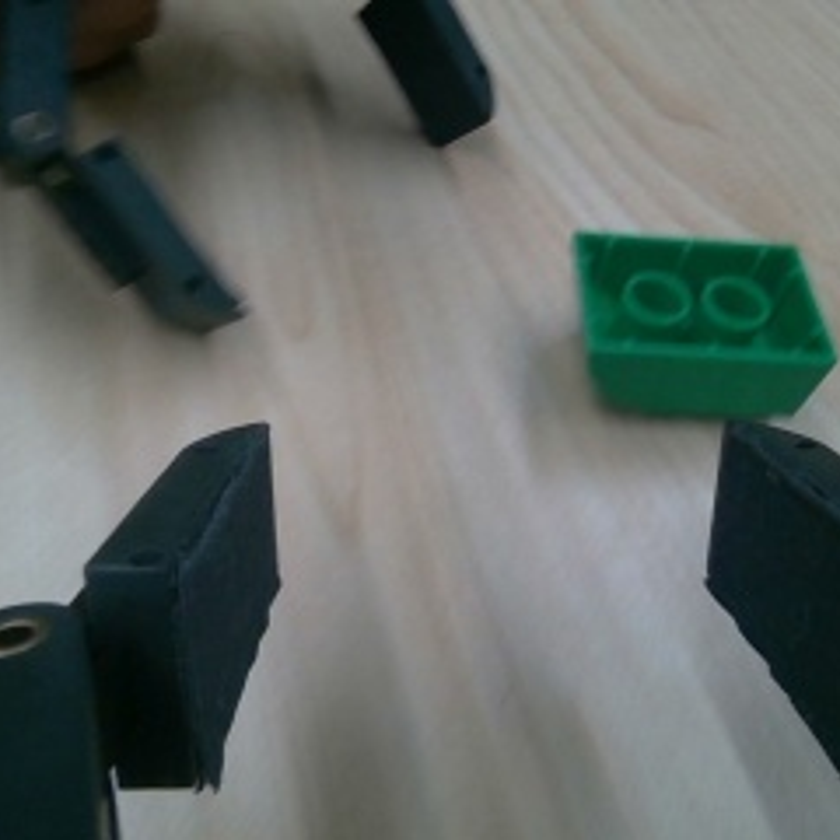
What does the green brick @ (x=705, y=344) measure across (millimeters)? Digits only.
47
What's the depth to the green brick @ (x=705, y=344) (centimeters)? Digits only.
14.8
